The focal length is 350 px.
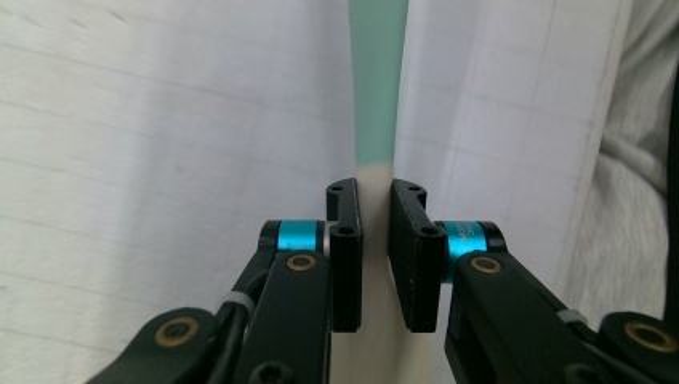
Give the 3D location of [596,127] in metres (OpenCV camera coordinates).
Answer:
(0.097, -0.024, 0.130)

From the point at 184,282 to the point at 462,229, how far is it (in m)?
0.10

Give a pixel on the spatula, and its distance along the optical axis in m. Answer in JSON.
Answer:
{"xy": [377, 96], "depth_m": 0.086}

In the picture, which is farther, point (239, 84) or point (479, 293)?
point (239, 84)

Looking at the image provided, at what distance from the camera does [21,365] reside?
0.416ft

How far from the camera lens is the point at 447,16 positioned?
0.13m

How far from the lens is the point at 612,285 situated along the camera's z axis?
0.17m

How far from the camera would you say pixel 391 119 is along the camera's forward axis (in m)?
0.09

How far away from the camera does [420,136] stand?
12.8 cm

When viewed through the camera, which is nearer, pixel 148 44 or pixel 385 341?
pixel 385 341

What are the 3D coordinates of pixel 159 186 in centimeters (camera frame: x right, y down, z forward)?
(-6.6, -0.2, 12.6)

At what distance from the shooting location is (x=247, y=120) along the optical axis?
0.13 metres

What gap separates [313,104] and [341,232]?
0.214ft

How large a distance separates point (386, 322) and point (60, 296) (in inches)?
4.71

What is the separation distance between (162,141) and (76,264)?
55 mm

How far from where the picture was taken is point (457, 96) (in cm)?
12.8

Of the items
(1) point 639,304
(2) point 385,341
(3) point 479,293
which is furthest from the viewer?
(1) point 639,304

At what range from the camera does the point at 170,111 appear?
12.6 cm
